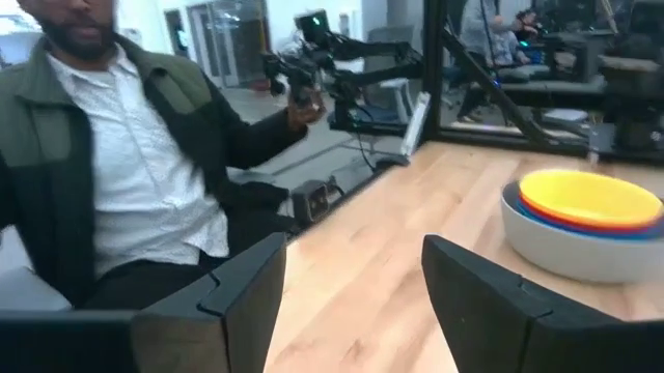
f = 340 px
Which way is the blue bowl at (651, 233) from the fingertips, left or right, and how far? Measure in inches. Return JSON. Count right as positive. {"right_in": 10.6}
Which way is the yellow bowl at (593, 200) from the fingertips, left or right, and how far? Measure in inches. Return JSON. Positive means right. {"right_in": 11.0}
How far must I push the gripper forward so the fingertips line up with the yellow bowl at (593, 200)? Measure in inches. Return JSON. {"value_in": 9.5}
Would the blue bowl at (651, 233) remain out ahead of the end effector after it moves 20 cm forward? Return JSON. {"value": false}
